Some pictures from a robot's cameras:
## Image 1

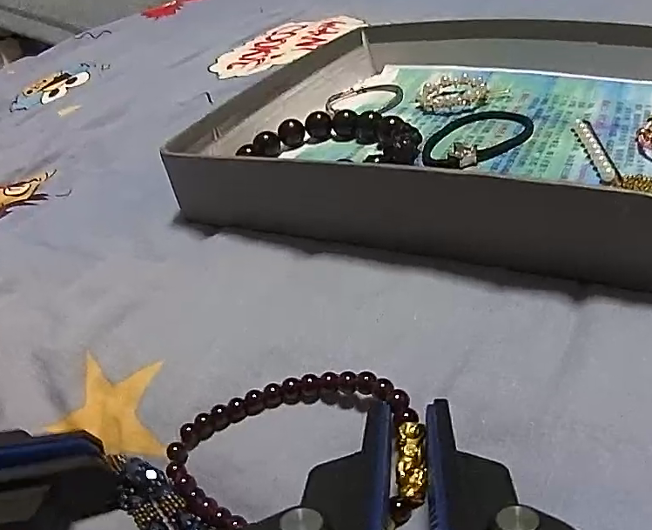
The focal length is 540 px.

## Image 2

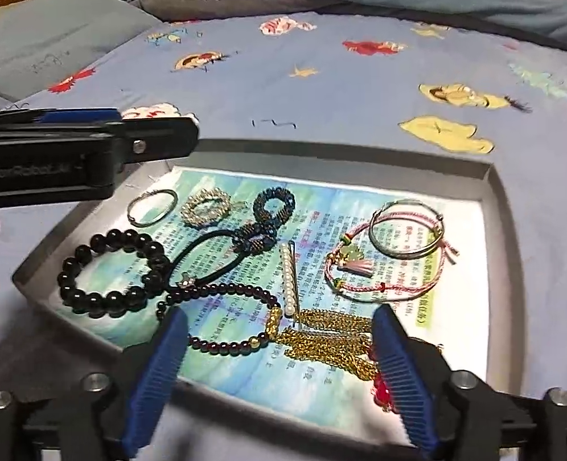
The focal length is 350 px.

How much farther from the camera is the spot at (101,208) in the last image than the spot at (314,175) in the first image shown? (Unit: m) 0.084 meters
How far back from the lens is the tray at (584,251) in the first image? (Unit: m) 0.141 meters
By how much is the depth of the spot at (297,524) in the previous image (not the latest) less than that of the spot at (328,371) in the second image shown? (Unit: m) 0.082 meters
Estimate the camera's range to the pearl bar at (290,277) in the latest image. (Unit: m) 0.206 meters
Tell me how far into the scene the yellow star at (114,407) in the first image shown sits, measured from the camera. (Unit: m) 0.160 meters
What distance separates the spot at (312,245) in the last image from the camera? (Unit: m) 0.226 meters
